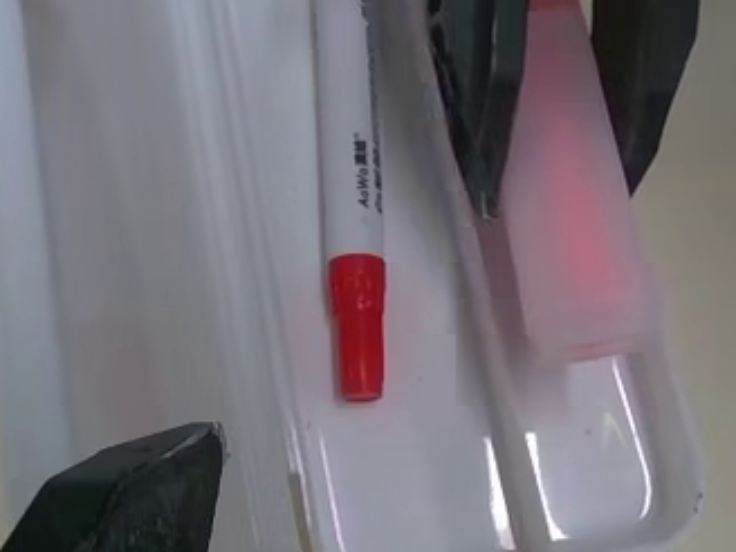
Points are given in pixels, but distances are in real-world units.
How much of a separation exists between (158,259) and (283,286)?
2.9 cm

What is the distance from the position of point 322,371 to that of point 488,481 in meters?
0.044

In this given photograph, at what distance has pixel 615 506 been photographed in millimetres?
187

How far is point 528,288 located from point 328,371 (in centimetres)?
4.8

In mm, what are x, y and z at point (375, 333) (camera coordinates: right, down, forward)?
(2, 13, 196)

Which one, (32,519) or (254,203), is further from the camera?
(254,203)

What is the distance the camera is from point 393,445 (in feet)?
0.634

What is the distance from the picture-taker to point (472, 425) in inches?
7.67

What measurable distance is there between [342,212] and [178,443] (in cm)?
11.6

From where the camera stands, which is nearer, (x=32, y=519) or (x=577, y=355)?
(x=32, y=519)

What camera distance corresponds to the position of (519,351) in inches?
7.85

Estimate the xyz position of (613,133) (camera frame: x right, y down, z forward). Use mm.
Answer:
(51, -30, 185)

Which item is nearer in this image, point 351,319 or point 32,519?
point 32,519

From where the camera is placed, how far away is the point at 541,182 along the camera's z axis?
187 mm

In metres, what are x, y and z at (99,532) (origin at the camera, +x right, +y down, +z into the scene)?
(-0.021, 0.021, 0.071)

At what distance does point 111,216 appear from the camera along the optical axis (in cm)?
21.0

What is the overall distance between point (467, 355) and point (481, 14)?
0.075 metres

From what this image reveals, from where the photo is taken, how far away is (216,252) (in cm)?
20.7

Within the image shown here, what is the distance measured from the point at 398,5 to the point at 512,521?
0.130 meters

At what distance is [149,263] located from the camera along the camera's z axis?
0.677 feet

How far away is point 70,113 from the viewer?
8.58 inches
